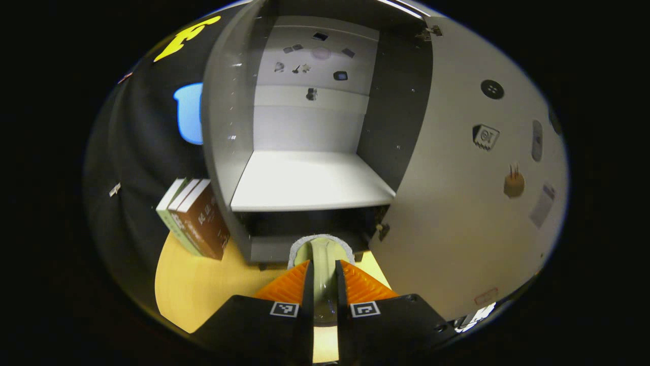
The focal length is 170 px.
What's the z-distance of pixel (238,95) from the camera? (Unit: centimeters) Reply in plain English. Pixel (238,95) sits about 24.8 centimetres away.
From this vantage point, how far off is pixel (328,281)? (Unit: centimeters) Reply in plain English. It's roughly 11.2 centimetres from the lens.
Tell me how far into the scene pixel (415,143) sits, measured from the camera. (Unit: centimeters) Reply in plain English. Close to 28.7 centimetres.
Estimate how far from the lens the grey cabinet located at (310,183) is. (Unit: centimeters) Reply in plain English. The depth is 37.9 centimetres.
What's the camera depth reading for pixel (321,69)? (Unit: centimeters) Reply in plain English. I'd estimate 36.9 centimetres.
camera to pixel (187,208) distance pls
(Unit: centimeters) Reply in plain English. Roughly 30.4 centimetres.
